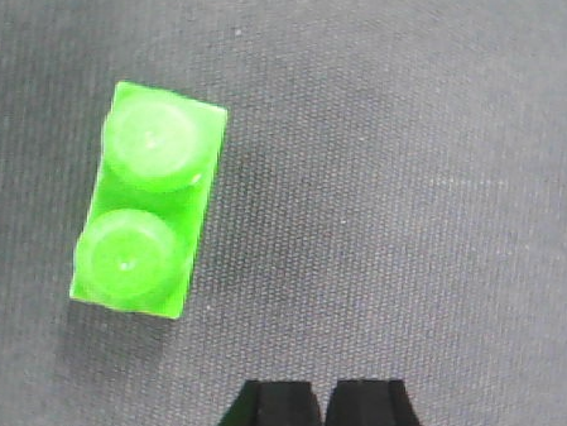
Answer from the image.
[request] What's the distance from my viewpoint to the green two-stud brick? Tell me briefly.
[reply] Roughly 6.8 in from the viewpoint.
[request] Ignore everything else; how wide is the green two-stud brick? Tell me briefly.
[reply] 1.2 in
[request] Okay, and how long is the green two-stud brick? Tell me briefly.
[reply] Best guess, 2.4 in.
